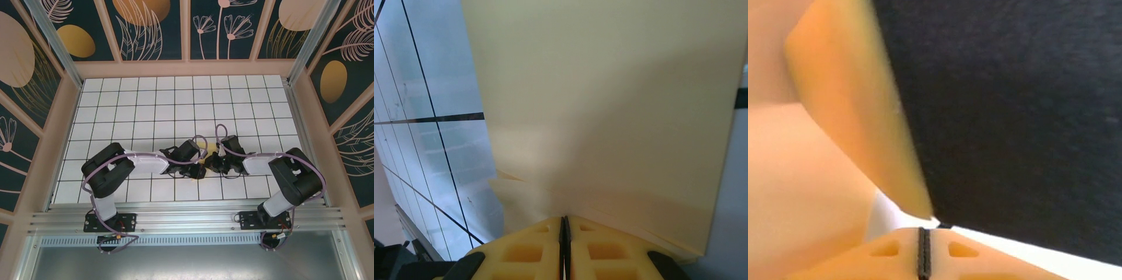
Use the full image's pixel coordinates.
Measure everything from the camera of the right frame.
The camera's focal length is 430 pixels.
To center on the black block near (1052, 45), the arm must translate right.
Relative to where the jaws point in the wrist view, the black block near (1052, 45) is 5.8 centimeters up.
